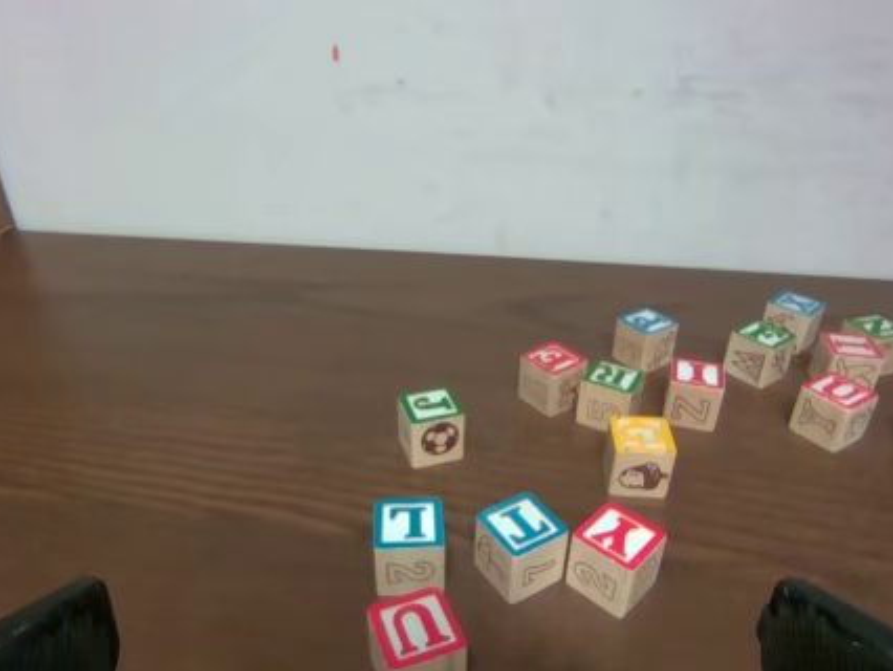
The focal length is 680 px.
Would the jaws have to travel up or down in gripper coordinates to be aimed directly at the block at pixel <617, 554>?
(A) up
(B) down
(B) down
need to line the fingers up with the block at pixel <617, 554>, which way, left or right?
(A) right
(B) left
(A) right
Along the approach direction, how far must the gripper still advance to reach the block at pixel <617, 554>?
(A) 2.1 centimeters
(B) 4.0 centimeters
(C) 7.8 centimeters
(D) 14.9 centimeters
(D) 14.9 centimeters
